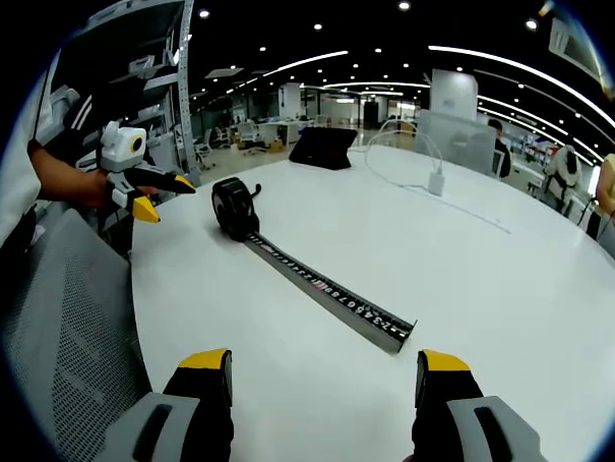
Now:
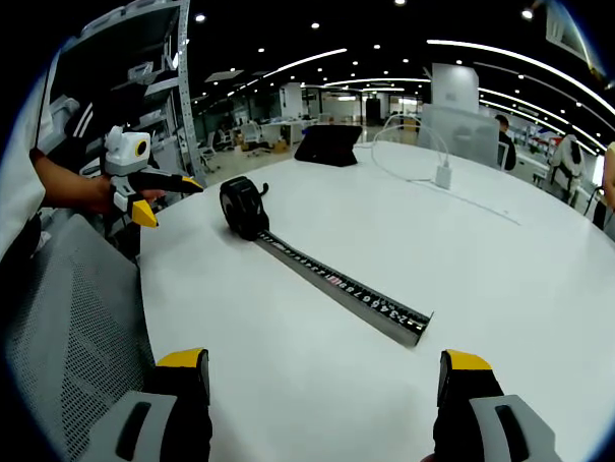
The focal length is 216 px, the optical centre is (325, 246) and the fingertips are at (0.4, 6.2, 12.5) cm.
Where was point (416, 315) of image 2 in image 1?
[399, 322]
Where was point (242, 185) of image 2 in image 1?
[234, 186]
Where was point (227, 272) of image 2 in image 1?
[216, 272]
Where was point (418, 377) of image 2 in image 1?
[400, 382]
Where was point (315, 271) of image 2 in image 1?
[302, 275]
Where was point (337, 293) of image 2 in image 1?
[323, 298]
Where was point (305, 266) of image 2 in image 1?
[292, 269]
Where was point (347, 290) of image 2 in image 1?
[332, 295]
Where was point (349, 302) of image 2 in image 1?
[334, 307]
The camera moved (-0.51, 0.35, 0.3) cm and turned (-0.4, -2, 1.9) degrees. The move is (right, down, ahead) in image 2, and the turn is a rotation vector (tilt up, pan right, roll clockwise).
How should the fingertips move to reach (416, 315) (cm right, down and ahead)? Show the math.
Same point in image 1: (399, 322)
Lens distortion: small
With the camera's turn undone = (399, 322) rotated by (0.4, 2, -1.9) degrees = (410, 319)
Shift in x = 410 - 416 = -6 px, too small to triangulate
Depth ~ 16.7 cm
Right of the camera ~ 7.8 cm
Down from the camera ~ 6.0 cm
Offset = (right, down, depth) - fingertips = (7.8, 6.0, 16.7) - (0.4, 6.2, 12.5) = (7.4, -0.2, 4.2) cm
Between the fingers? no
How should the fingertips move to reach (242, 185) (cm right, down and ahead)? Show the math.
Same point in image 1: (234, 186)
Lens distortion: small
With the camera's turn undone = (234, 186) rotated by (0.4, 2, -1.9) degrees = (241, 188)
Shift in y = 188 - 185 = 3 px, too small to triangulate
Depth ~ 27.9 cm
Right of the camera ~ -11.7 cm
Down from the camera ~ -8.5 cm
Offset = (right, down, depth) - fingertips = (-11.7, -8.5, 27.9) - (0.4, 6.2, 12.5) = (-12.1, -14.7, 15.4) cm
Between the fingers? no
